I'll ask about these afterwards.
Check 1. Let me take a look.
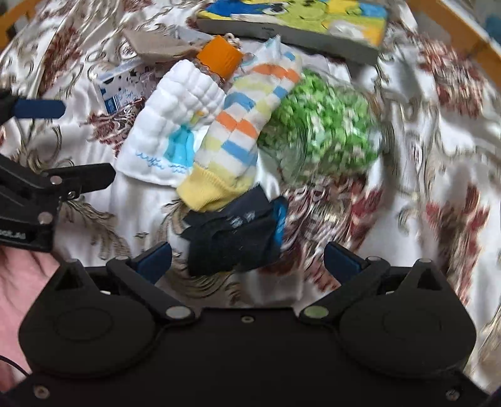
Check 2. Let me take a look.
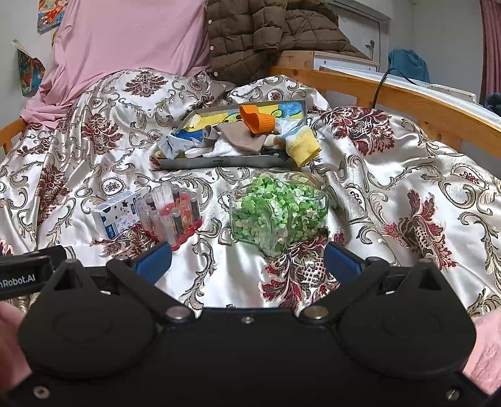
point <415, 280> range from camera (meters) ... 0.071
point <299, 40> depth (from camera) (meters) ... 0.784
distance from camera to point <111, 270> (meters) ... 0.079
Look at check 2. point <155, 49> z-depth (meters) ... 0.903
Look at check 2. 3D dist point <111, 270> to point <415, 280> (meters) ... 0.119
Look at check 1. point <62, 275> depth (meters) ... 0.069
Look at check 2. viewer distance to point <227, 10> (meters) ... 0.699
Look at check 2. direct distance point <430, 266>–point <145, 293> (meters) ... 0.112
